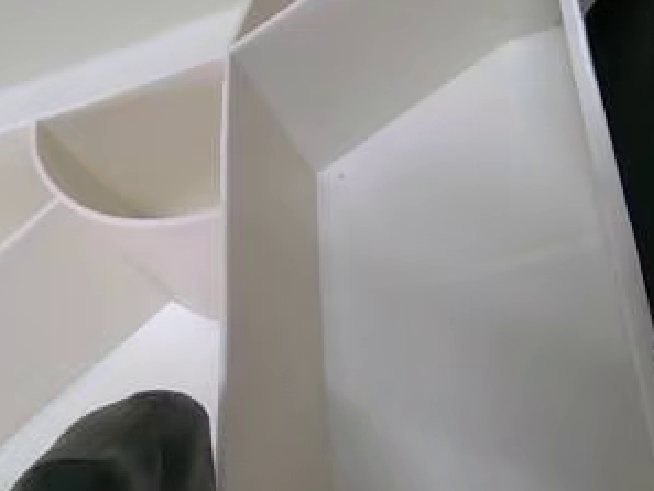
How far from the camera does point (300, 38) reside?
0.153m

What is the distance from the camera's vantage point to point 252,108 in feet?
0.501

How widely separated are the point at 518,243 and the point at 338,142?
42 millimetres

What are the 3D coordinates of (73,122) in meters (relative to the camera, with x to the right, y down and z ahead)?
(-0.045, -0.022, 0.165)

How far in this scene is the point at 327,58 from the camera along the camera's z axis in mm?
157

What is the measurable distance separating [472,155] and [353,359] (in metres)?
0.042

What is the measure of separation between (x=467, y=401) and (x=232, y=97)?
6.1cm

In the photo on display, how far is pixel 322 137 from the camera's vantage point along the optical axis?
0.166 meters

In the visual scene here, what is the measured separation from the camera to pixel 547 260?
13.6 centimetres

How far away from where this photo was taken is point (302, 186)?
16.0cm

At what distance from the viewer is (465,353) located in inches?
5.30

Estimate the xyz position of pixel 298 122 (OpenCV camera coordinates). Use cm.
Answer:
(-0.5, -2.2, 16.2)

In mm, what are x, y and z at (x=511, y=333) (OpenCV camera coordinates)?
(28, 13, 132)

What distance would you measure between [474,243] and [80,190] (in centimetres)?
7.1

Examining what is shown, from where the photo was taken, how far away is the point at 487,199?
14.9 centimetres

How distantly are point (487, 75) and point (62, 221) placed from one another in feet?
0.259

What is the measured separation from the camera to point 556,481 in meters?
0.115

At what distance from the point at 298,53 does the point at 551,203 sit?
0.049 m
